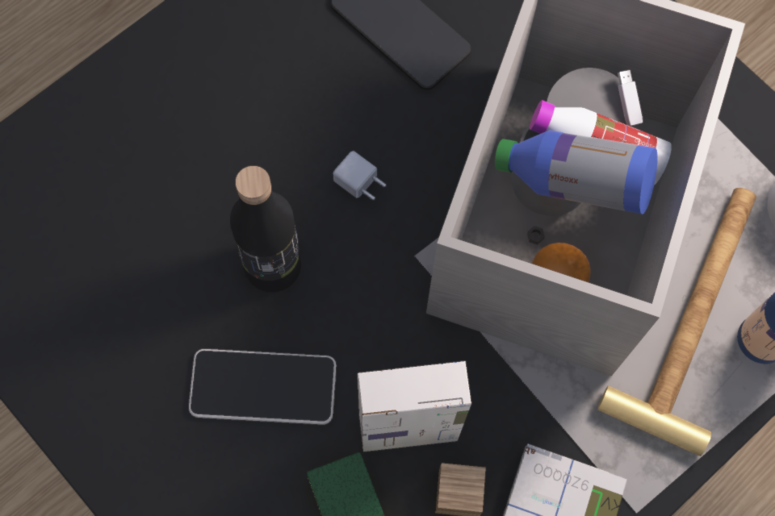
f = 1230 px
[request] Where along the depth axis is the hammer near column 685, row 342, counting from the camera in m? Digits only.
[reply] 1.24
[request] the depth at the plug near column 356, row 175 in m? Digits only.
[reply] 1.29
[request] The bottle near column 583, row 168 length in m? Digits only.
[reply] 0.15
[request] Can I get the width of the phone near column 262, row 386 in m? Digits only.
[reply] 0.07
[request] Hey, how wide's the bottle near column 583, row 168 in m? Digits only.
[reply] 0.06
